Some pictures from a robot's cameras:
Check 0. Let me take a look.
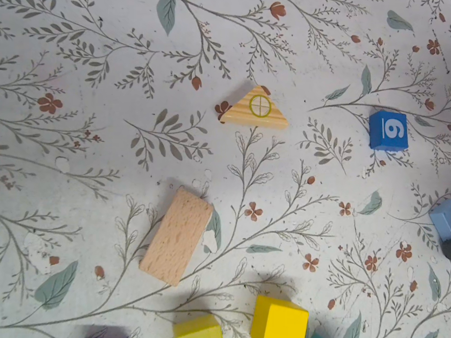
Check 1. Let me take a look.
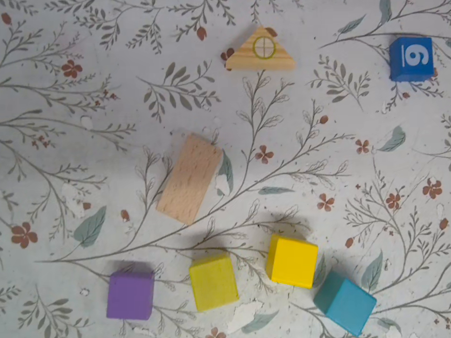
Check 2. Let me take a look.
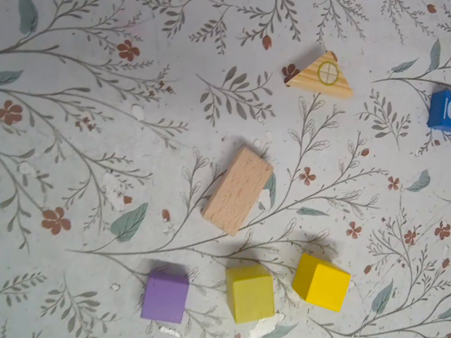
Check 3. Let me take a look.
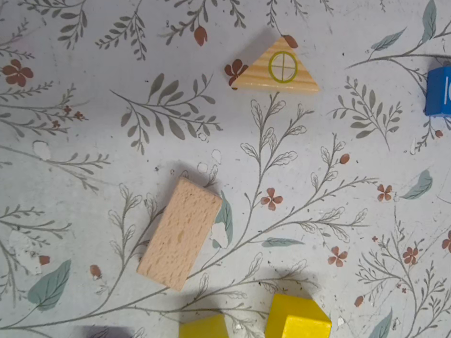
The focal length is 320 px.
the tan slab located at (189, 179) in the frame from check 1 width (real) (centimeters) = 3
